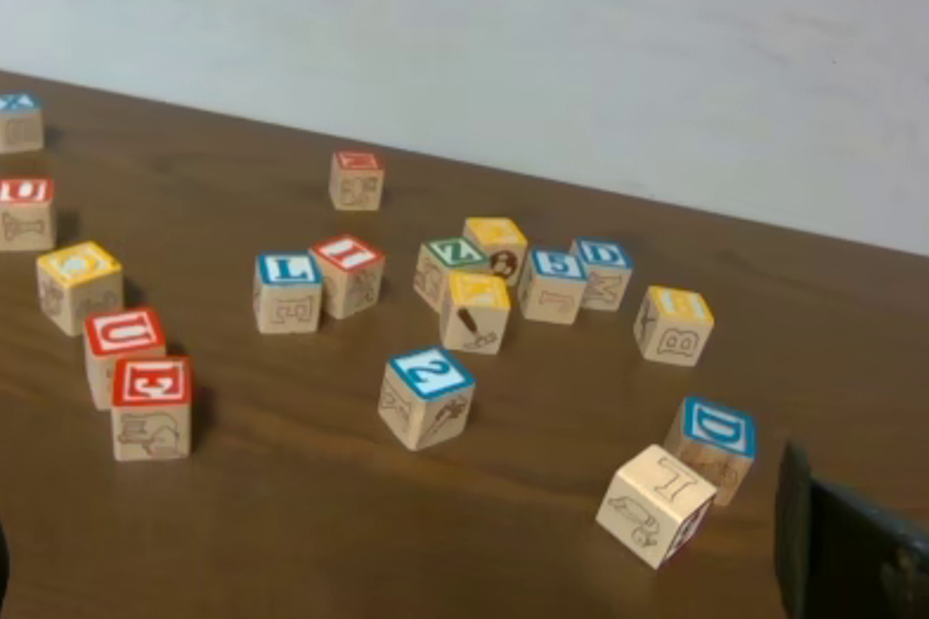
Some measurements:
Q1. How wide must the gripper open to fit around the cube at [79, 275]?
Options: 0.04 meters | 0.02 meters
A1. 0.04 meters

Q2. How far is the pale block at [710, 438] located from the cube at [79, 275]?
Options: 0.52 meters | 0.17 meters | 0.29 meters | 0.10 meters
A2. 0.29 meters

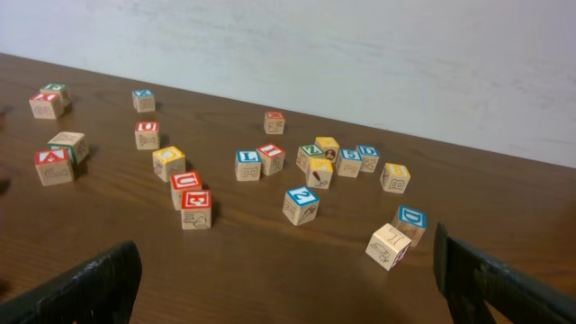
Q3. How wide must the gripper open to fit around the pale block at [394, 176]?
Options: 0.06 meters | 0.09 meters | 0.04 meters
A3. 0.04 meters

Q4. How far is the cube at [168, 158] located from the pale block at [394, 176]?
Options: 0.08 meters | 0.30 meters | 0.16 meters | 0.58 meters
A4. 0.30 meters

